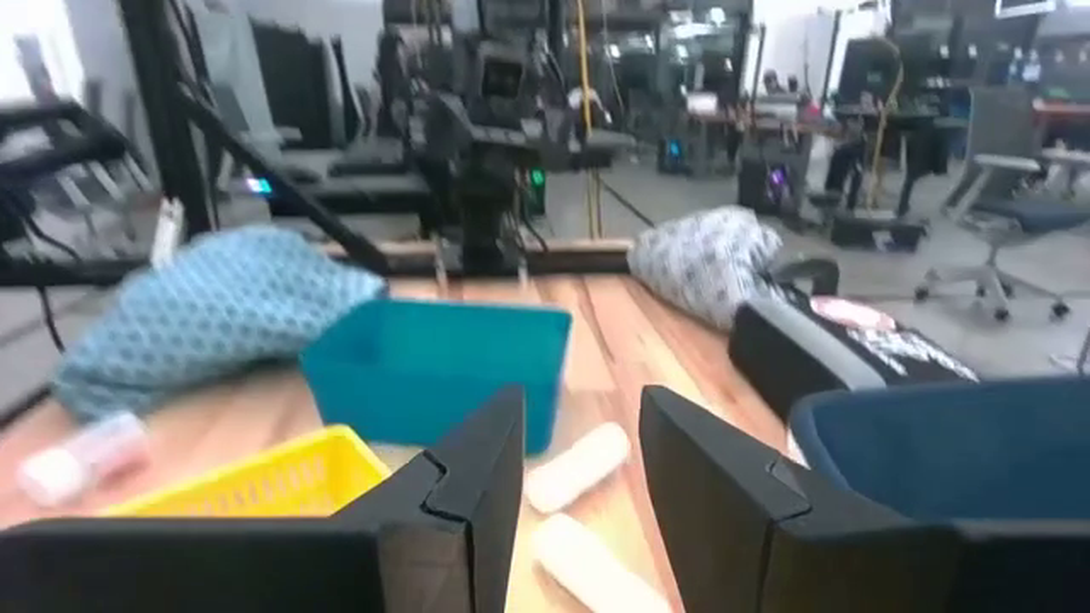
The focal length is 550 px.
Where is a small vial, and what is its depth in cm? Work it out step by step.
Pixel: (104, 450)
Edges: (71, 436), (97, 484)
Span in the image = √((97 − 71)² + (484 − 436)²) = 55 px
Actual span ≈ 3.5 cm
Distance = focal length × actual span / span in the image = 550 × 3.5 / 55 = 35.0 cm
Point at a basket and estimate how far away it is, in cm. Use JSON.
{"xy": [304, 477], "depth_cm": 30.4}
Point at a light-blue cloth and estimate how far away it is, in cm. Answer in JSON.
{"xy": [225, 312], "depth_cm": 44.5}
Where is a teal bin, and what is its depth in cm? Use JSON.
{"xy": [470, 358], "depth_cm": 48.4}
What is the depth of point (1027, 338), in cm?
255.4
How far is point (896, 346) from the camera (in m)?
0.410
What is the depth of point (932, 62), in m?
3.889
